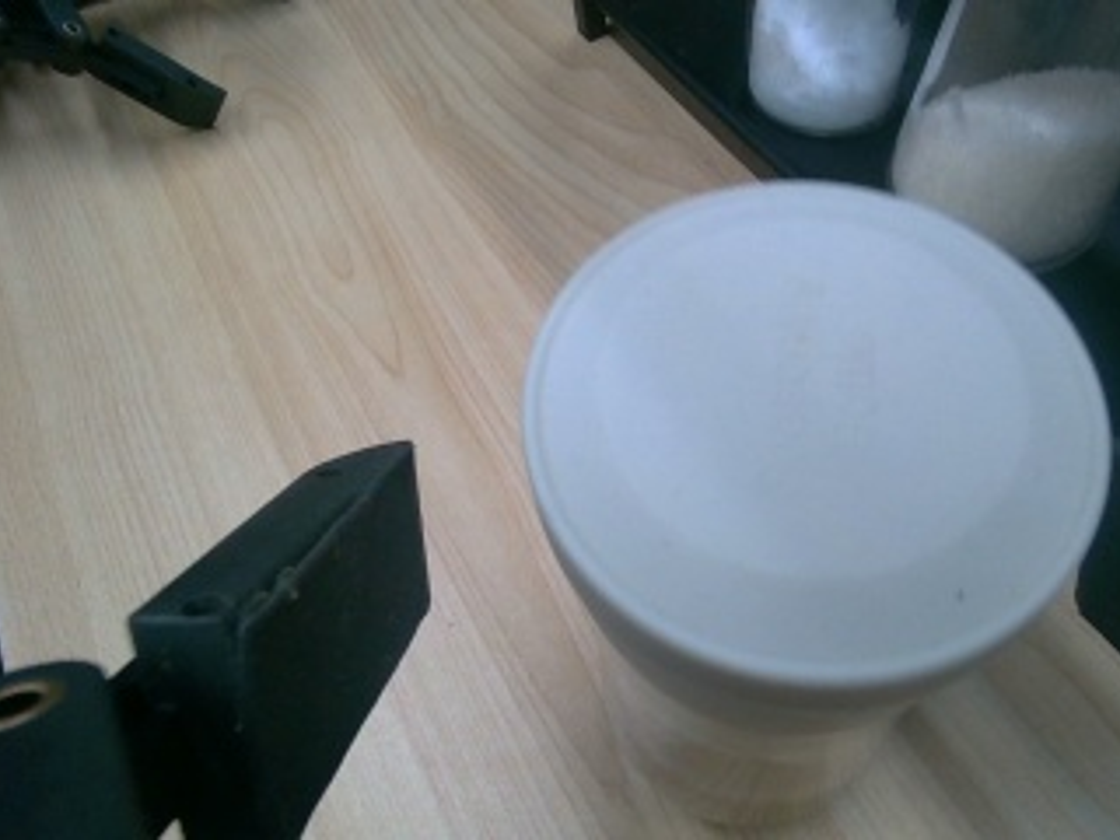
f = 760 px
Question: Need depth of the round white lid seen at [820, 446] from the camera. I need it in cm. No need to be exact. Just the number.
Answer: 7

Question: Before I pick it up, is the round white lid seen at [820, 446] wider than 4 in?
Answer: No

